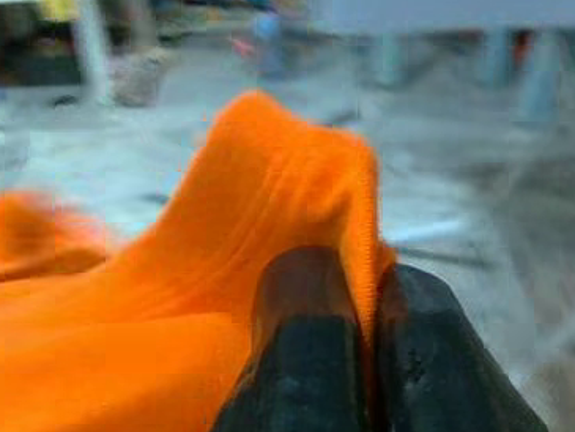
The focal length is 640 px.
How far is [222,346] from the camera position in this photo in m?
0.104

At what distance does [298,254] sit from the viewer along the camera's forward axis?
0.275 ft

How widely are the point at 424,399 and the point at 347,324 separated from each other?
12 mm

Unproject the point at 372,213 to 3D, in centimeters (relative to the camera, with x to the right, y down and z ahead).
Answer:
(1.2, 0.0, 8.7)

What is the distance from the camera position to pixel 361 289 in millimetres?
79

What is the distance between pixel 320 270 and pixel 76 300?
61 millimetres

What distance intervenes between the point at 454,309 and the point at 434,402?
0.017m

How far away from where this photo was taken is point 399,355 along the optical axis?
6.7 centimetres

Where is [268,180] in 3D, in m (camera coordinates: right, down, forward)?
(-0.003, -0.005, 0.102)

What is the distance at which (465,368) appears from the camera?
0.064m

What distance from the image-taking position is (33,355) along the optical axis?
10.5cm

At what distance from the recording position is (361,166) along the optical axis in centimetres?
9.3

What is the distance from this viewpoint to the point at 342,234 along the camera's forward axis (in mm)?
87

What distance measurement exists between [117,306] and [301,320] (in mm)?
59

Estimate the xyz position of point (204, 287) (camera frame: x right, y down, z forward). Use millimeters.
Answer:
(-14, 12, 110)

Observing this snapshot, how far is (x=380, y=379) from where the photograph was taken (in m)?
0.069
